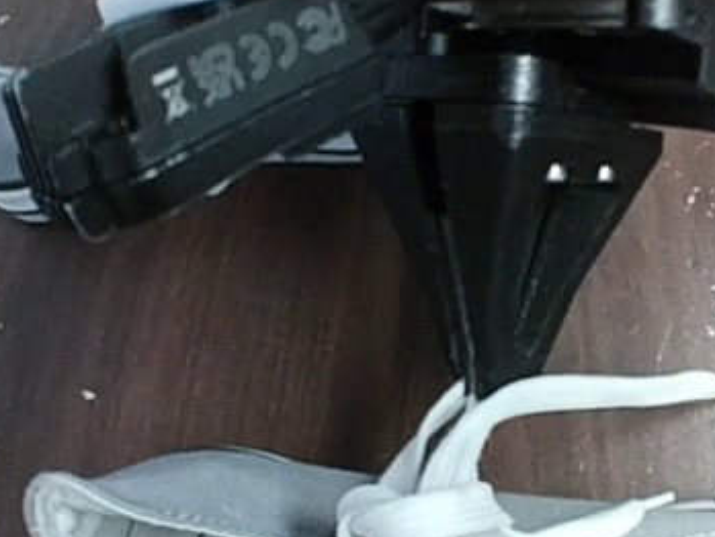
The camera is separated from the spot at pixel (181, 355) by 23.2 cm.
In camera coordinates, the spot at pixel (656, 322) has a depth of 21.2 cm.
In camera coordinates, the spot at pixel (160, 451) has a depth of 21.9 cm.
